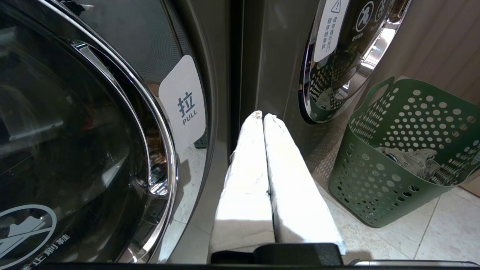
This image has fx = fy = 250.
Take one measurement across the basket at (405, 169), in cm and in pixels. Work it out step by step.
Real size: about 44.3 cm
Opposite edges: (386, 225), (434, 86)
Apparent size = sqrt((434 - 386)^2 + (225 - 86)^2) = 147 px
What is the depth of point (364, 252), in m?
0.708
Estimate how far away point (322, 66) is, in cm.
40.9
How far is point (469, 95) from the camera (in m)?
1.152
